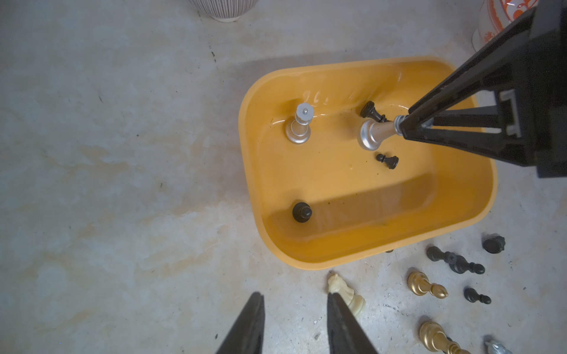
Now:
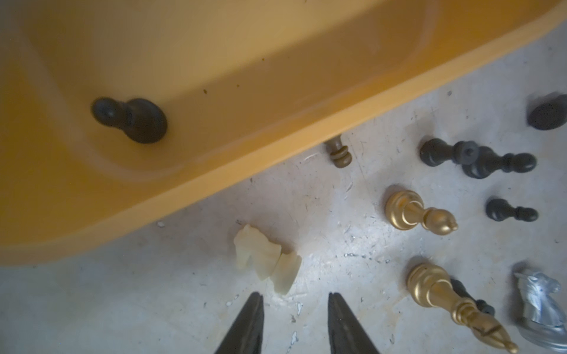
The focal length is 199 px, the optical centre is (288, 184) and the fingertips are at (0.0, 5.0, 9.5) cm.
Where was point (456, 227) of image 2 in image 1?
[447, 295]
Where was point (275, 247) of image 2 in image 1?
[351, 290]
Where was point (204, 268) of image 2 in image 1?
[307, 295]
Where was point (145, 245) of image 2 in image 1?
[281, 274]
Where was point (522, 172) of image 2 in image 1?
[479, 274]
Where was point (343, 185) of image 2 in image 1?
[386, 261]
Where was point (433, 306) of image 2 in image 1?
[436, 350]
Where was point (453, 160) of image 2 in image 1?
[444, 260]
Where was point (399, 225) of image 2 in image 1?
[416, 291]
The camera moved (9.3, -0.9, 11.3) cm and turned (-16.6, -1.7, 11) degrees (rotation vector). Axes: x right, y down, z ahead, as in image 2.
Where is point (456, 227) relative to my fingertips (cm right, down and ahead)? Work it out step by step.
In image 1: (447, 295)
Lens distortion: small, but non-square pixels can throw off triangulation
Depth by eye ≈ 9.9 cm
Right of the camera = (x - centre x) * depth / focal length = (456 - 288) * 9.9 / 199 = 8.4 cm
Down from the camera = (y - centre y) * depth / focal length = (227 - 184) * 9.9 / 199 = 2.1 cm
From the fingertips = (right, down, depth) - fingertips = (8.4, 2.1, 9.9) - (0.0, 5.0, 9.5) = (8.4, -2.9, 0.4) cm
Would closing now pinch that exact spot? no
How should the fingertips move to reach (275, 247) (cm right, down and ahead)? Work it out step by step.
In image 1: (351, 290)
Lens distortion: small
Without the rotation = (351, 290) rotated by (16.6, 1.7, -11) degrees = (364, 212)
Parallax in x = 364 - 275 = 89 px
Pixels from centre = 364 - 288 = 76 px
Depth = (focal length * move right - pixels from centre * move ahead) / parallax = (199 * 9.3 - 76 * 11.3) / 89 = (1850.7 - 858.8) / 89 = 991.9 / 89 = 11.1 cm
Right of the camera ≈ -0.7 cm
Down from the camera ≈ 3.3 cm
From the fingertips = (right, down, depth) - fingertips = (-0.7, 3.3, 11.1) - (0.0, 5.0, 9.5) = (-0.7, -1.7, 1.6) cm
Would closing now pinch that exact spot? no
